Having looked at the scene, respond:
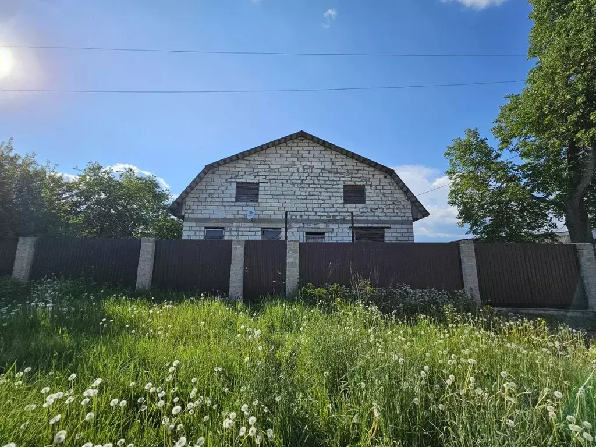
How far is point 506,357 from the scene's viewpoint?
2.74m

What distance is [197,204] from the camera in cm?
1248

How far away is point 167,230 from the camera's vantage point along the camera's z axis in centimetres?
2238

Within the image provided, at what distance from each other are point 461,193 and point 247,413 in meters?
16.0

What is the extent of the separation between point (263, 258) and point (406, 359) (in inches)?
244

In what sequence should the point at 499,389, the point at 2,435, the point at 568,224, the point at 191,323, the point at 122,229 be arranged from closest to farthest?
1. the point at 2,435
2. the point at 499,389
3. the point at 191,323
4. the point at 568,224
5. the point at 122,229

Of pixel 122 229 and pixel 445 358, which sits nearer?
pixel 445 358

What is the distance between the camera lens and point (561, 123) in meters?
11.1

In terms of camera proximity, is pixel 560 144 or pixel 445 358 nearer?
pixel 445 358

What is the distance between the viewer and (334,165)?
44.2 ft

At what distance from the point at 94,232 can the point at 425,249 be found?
19176 millimetres

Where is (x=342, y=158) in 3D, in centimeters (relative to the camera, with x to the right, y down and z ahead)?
(222, -326, 1362)

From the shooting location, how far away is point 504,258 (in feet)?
26.7

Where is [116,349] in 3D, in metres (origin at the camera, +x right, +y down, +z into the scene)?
(-1.99, 1.38, 2.99)

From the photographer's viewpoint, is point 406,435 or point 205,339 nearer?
point 406,435

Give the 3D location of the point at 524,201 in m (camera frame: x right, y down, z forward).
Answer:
(10.69, -1.03, 12.88)

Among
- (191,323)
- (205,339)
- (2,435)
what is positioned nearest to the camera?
(2,435)

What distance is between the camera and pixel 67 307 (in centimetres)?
513

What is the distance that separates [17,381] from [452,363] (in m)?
3.60

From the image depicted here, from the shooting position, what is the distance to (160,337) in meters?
3.56

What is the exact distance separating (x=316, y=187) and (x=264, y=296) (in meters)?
6.60

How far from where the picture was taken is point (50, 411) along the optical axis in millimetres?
1825

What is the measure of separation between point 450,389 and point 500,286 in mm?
7584
